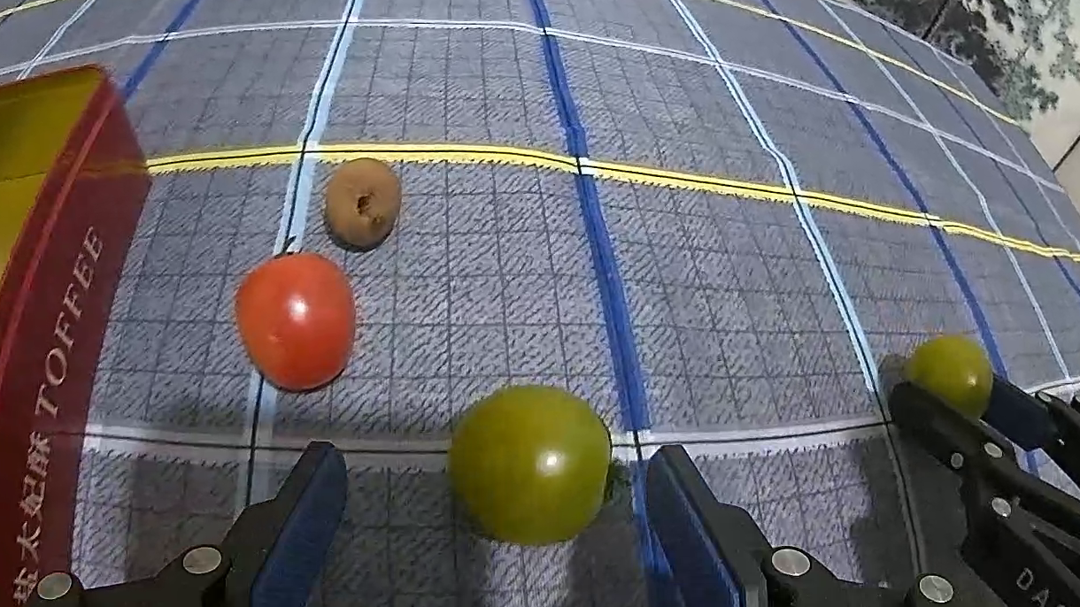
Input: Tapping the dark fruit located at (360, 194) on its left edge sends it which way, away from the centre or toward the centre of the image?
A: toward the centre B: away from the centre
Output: A
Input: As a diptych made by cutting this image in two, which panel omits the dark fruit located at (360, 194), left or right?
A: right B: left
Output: A
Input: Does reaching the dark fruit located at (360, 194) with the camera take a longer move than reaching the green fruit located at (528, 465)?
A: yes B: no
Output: A
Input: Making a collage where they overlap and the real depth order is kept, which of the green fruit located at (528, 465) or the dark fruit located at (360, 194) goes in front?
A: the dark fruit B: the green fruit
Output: B
